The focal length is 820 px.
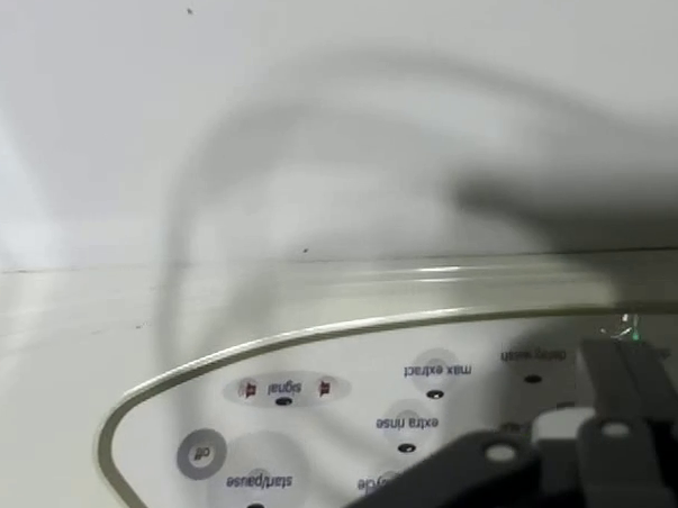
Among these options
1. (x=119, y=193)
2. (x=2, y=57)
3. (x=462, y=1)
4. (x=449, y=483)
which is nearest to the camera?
(x=449, y=483)

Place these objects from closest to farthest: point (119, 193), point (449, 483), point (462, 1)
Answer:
1. point (449, 483)
2. point (462, 1)
3. point (119, 193)

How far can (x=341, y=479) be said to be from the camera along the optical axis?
11.31 inches

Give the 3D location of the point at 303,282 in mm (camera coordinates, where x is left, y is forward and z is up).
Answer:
(13, 331, -12)

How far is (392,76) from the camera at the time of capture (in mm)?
282

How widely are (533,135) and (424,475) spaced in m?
0.20

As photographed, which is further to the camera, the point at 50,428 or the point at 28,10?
the point at 50,428

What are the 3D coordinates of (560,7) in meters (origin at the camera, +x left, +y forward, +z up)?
(-0.070, 0.257, 0.078)

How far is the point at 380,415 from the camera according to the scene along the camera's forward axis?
0.971 feet

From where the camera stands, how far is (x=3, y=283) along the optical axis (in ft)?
1.18

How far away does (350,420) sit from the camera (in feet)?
0.98

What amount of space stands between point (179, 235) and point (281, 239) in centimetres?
4.0

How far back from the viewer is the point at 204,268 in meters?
0.34

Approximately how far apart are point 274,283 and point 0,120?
0.368 ft

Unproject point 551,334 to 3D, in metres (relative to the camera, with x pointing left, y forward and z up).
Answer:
(-0.078, 0.297, -0.030)

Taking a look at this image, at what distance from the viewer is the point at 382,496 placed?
0.11 metres

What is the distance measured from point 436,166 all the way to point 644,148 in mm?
74

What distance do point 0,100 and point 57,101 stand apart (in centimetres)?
2.0

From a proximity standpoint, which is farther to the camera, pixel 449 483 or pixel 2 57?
pixel 2 57

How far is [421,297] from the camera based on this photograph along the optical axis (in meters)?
0.32

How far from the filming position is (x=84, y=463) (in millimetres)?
312

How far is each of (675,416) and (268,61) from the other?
0.20 metres

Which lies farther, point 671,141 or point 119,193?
point 119,193
